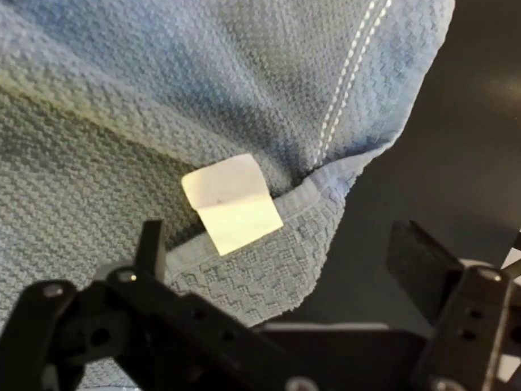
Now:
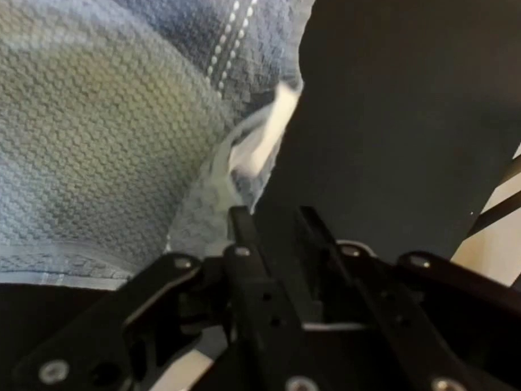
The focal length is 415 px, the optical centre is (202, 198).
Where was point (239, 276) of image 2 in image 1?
on the gripper
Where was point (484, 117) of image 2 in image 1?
[478, 245]
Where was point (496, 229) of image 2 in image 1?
hidden
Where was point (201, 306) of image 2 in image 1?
on the gripper
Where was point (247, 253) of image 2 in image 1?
on the gripper
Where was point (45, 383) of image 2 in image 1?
on the gripper
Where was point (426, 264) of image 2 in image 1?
on the gripper
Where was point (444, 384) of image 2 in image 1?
on the gripper
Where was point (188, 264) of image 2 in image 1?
on the gripper
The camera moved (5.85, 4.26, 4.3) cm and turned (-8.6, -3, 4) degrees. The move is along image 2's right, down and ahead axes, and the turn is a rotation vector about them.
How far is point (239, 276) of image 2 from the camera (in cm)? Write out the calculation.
Same point in image 1: it moves with the camera, so can't triangulate
Depth: about 11.0 cm
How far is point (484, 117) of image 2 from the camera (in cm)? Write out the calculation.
Same point in image 1: (478, 245)
Lens distortion: small
Without the rotation = (478, 245) rotated by (8.6, 3, -4) degrees = (510, 162)
Shift in y = 162 - 117 = 45 px
Pixels from centre = 162 - 198 = -36 px
Depth = (focal length * move down - pixels from centre * move ahead) / shift = (415 * 4.26 - (-36) * 4.3) / 45 = (1767.9 - (-154.8)) / 45 = 1922.7 / 45 = 42.7 cm
